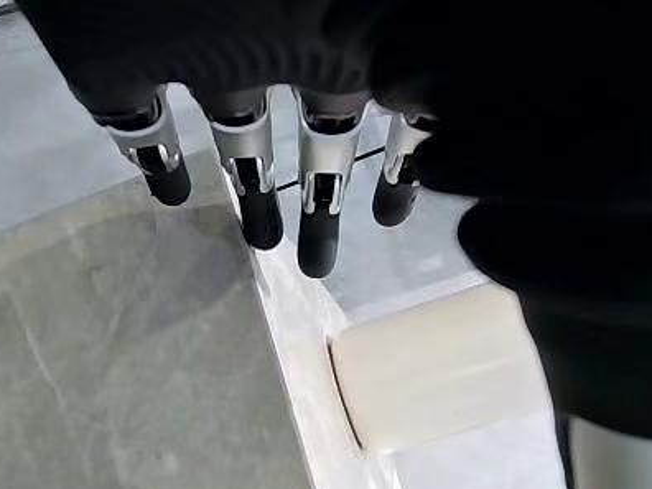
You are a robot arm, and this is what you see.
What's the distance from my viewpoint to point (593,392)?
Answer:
I'd estimate 77mm.
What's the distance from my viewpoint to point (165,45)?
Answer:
I'd estimate 67mm.
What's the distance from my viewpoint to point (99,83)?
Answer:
I'd estimate 85mm.
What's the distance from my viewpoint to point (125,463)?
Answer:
I'd estimate 168mm.
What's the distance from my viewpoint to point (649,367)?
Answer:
I'd estimate 70mm.
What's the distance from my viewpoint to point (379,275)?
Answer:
I'd estimate 649mm.
